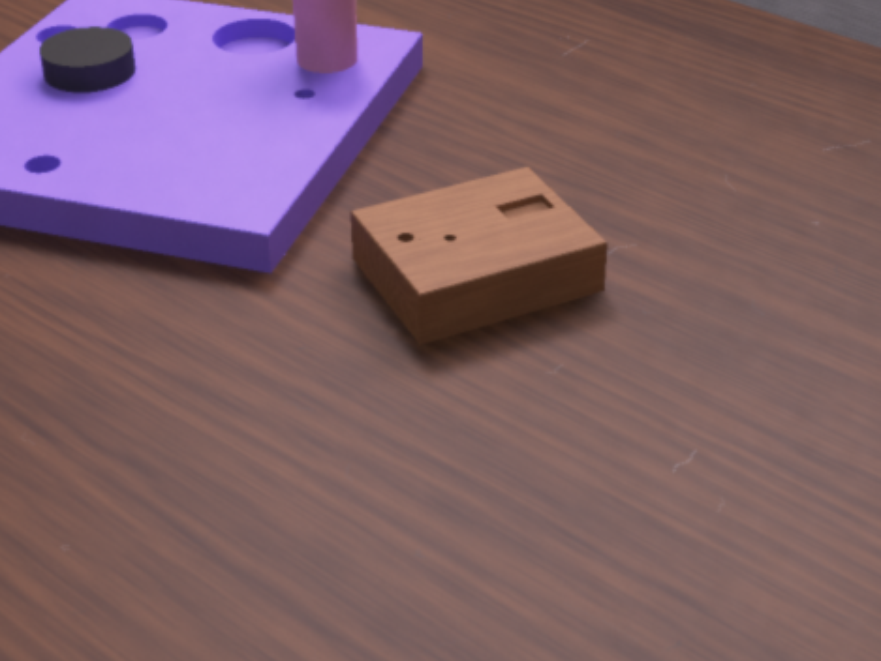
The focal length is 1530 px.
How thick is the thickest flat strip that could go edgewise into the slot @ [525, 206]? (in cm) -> 1
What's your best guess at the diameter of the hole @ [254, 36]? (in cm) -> 4
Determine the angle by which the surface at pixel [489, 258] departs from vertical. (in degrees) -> 90
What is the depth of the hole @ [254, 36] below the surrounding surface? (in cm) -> 1
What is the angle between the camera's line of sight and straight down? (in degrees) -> 54
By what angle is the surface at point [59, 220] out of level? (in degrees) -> 90
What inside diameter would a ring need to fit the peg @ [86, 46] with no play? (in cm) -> 4
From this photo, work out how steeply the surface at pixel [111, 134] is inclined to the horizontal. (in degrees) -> 0
